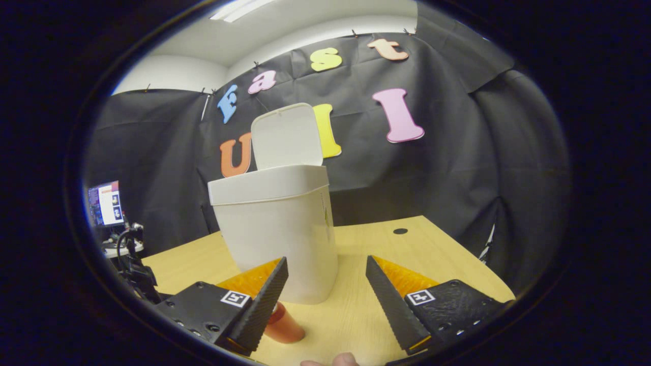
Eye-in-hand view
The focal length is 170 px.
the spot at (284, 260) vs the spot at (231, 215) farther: The spot at (231, 215).
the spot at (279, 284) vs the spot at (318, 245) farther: The spot at (318, 245).
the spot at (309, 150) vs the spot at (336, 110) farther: The spot at (336, 110).
